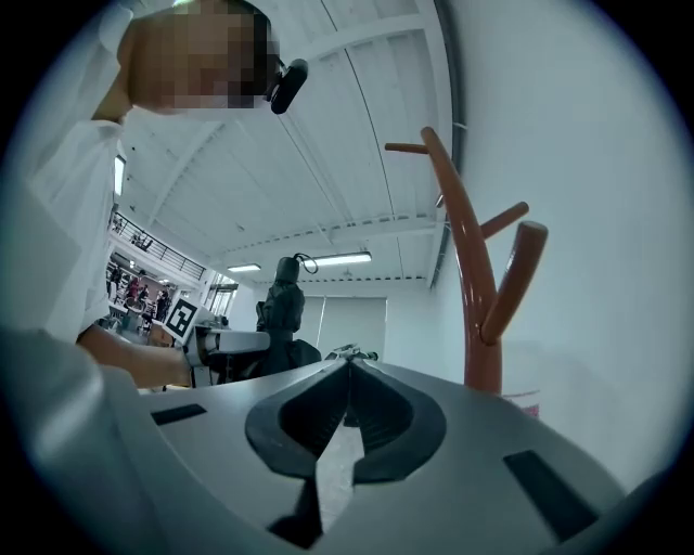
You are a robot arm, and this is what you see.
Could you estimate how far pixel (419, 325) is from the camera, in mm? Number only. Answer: 3342
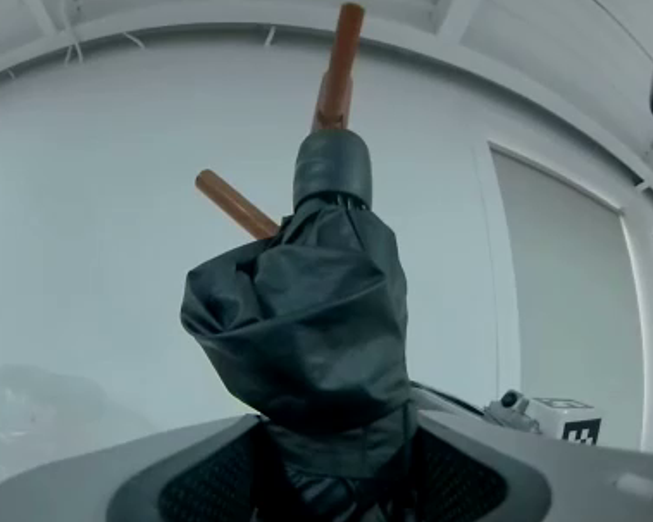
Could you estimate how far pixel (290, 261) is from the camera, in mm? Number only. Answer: 105
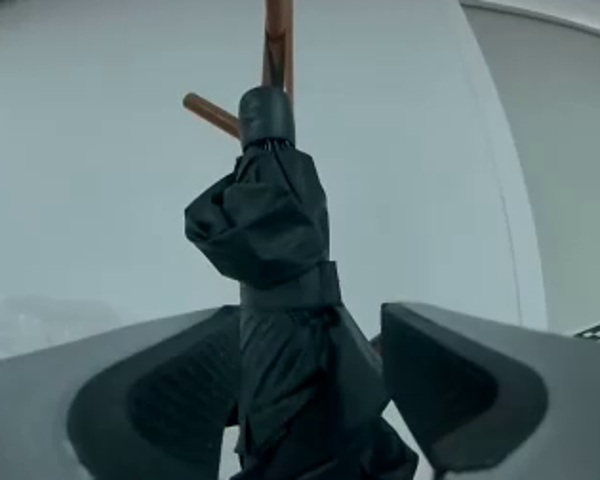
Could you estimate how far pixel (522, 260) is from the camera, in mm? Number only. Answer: 695
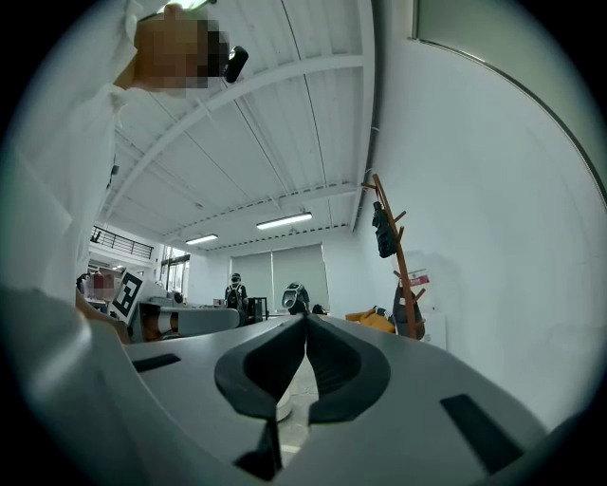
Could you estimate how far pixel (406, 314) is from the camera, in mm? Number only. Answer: 545
